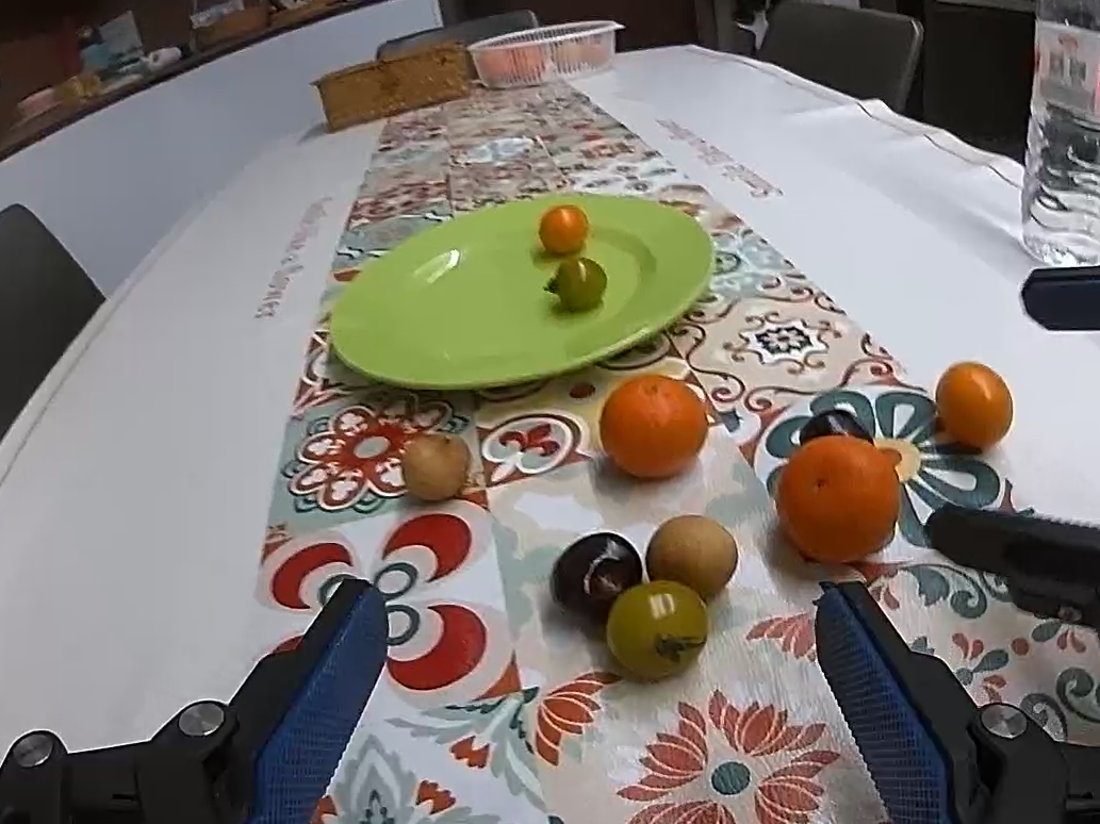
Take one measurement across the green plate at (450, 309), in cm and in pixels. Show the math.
Real span ≈ 21.2 cm
Edge pixels: (331, 325), (712, 256)
Apparent span = √((712 − 331)² + (325 − 256)²) = 387 px
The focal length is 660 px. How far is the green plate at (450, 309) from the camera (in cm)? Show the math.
Distance from the camera = focal length × real span ÷ apparent span = 660 × 21.2 ÷ 387 = 36.2 cm
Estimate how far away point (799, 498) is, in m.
0.195
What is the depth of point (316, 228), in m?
0.553
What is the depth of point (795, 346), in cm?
30.0
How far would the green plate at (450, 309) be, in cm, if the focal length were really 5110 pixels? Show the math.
Distance from the camera = focal length × real span ÷ apparent span = 5110 × 21.2 ÷ 387 = 279.9 cm
